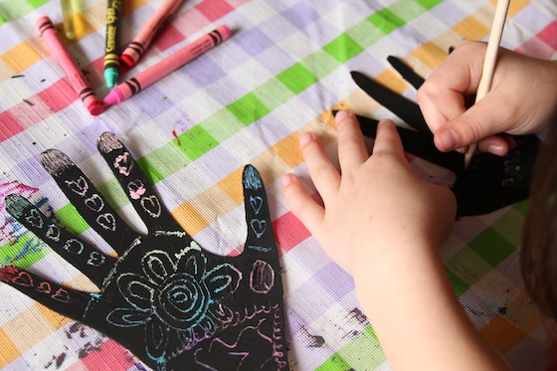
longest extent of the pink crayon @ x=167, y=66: 3.4 in.
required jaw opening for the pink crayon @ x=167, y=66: 0.3 in.
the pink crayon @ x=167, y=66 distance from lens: 23.2 in.
